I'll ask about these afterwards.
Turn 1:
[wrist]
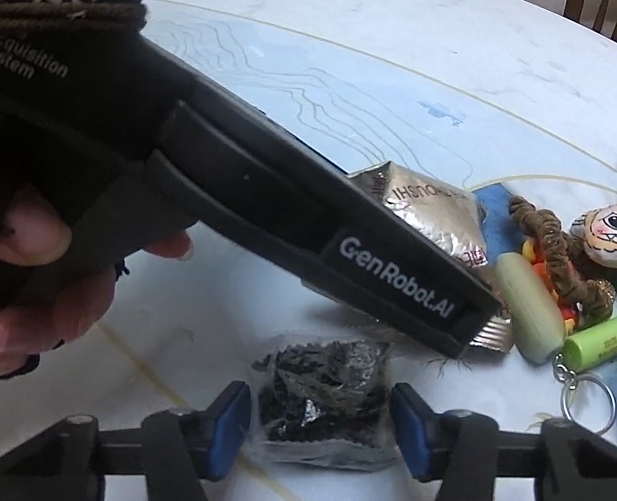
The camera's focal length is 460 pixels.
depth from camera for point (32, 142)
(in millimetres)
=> around 86 mm
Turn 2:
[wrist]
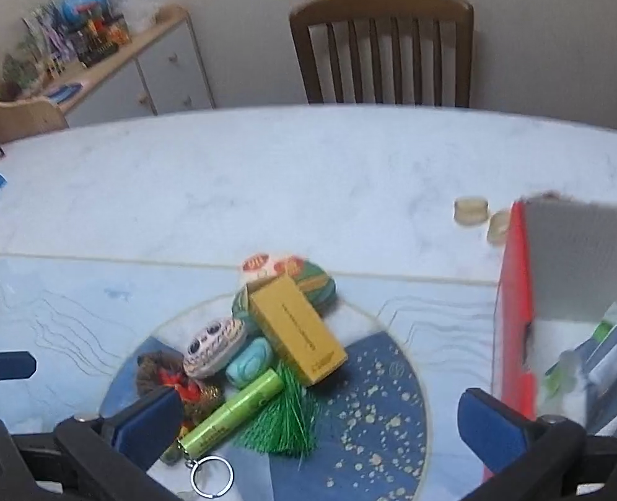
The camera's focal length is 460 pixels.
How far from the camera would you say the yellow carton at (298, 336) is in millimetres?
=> around 297 mm
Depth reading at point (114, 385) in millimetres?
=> around 342 mm
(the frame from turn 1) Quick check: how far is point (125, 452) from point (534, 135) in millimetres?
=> around 319 mm
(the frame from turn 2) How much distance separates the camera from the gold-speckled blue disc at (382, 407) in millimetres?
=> around 295 mm
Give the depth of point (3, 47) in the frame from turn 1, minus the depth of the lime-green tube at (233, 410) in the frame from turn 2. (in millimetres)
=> -227 mm
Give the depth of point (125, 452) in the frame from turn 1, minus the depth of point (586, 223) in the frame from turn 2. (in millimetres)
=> -166 mm
